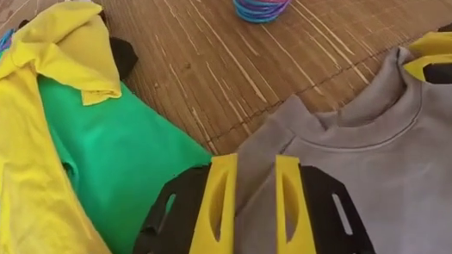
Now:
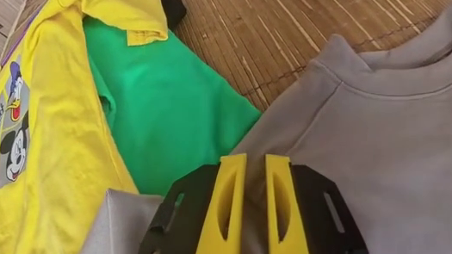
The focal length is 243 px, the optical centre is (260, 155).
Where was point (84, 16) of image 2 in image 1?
[39, 76]
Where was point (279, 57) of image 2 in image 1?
[228, 108]
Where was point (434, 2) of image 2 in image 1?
[375, 38]
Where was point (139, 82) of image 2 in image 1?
[99, 143]
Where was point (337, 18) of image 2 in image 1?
[281, 64]
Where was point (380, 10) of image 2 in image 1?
[323, 52]
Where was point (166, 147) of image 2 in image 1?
[131, 208]
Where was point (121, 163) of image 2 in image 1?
[92, 226]
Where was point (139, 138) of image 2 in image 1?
[104, 201]
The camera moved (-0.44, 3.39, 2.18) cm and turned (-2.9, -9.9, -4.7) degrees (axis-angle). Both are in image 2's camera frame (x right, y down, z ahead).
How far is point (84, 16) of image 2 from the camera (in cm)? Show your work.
Same point in image 1: (39, 76)
Lens distortion: too large to triangulate
Estimated depth: about 19.2 cm
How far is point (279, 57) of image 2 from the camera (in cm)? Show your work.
Same point in image 1: (228, 108)
Lens distortion: too large to triangulate
Estimated depth: about 22.7 cm
